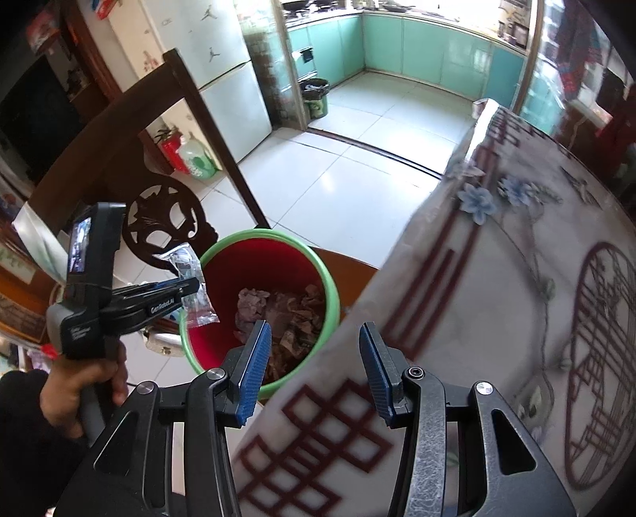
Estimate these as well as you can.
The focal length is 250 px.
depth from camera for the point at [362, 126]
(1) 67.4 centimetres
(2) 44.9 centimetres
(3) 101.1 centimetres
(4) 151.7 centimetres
(4)
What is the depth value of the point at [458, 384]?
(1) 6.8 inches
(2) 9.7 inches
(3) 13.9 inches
(1)
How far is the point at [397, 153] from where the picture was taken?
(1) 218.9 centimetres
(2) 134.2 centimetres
(2)
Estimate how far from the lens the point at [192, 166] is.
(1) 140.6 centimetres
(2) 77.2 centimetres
(1)
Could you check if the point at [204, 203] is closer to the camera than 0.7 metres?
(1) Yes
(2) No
(2)
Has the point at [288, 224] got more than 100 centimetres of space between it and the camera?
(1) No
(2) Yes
(2)
